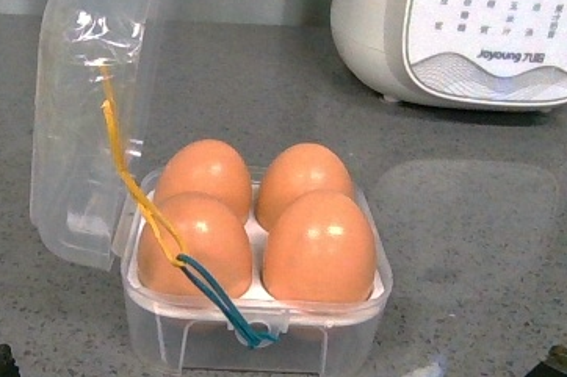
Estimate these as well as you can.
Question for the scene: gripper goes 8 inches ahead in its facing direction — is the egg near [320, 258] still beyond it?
No.
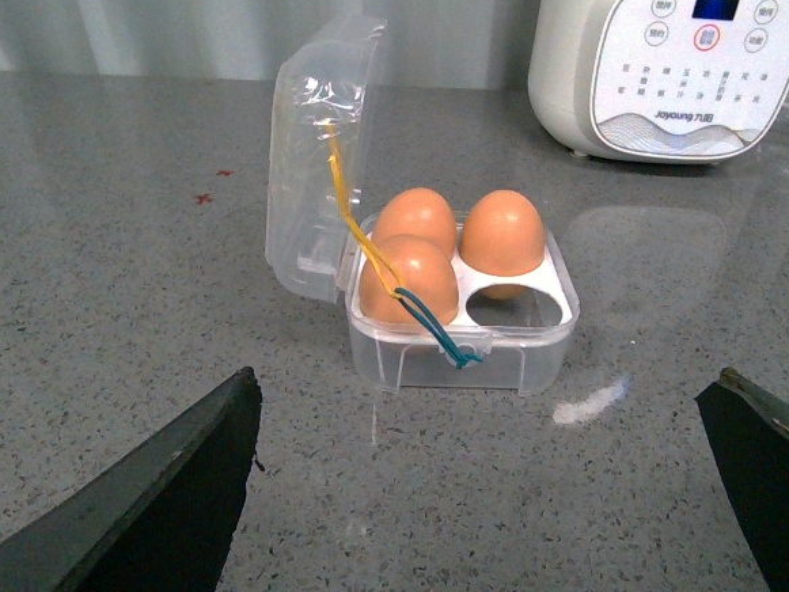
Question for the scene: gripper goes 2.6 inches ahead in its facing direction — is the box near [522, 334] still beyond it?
Yes.
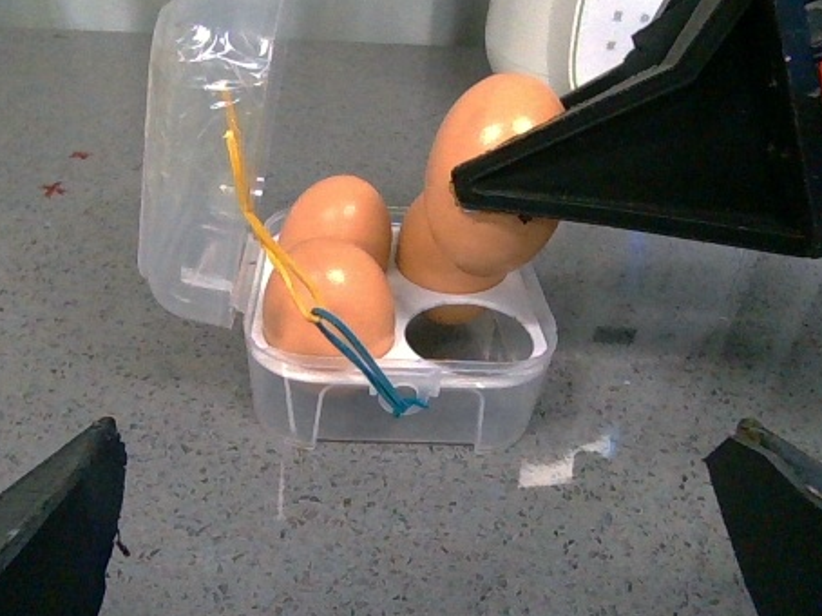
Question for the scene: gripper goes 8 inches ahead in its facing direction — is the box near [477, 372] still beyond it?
No.
